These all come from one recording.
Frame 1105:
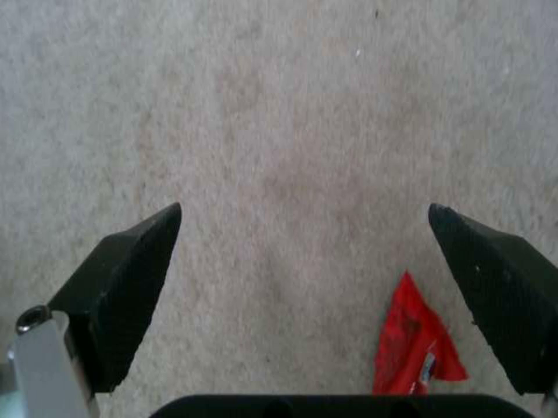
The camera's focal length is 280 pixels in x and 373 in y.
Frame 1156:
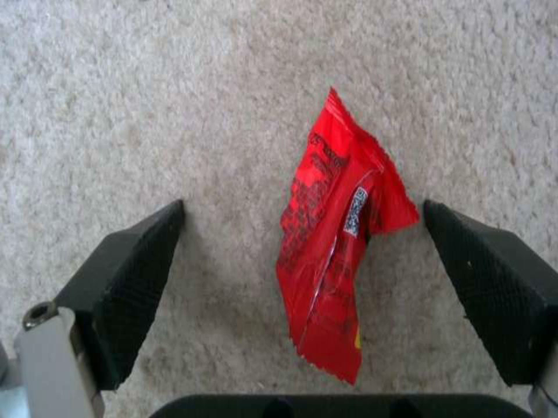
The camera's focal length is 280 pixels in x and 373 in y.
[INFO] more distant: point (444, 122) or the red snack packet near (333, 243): Point (444, 122).
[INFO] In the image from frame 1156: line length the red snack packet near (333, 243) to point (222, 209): 0.052 m.
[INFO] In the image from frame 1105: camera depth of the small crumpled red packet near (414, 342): 0.175 m.
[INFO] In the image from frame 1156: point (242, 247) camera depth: 0.128 m.
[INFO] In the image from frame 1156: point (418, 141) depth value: 0.131 m.
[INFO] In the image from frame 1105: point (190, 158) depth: 0.220 m.
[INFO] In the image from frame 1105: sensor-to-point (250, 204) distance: 0.212 m.
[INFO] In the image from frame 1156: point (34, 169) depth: 0.127 m.
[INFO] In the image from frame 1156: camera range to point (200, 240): 0.127 m.
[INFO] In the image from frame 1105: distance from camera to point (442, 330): 0.174 m.
